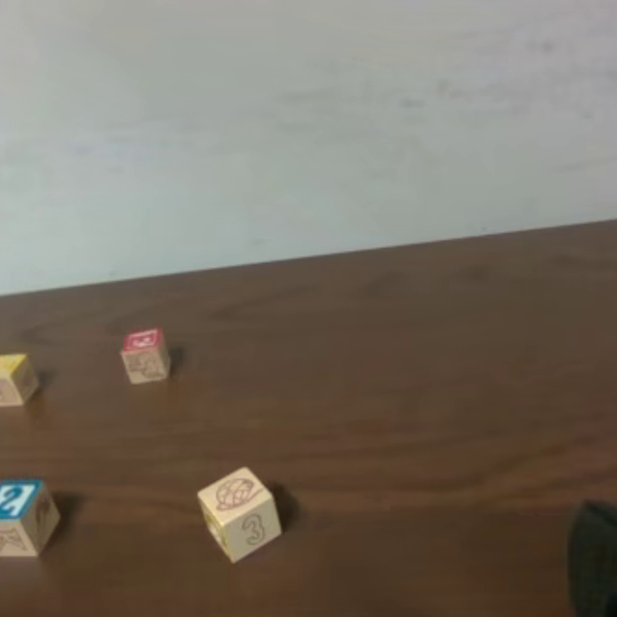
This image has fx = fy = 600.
* **the pale block at (237, 499) width (cm):** 4
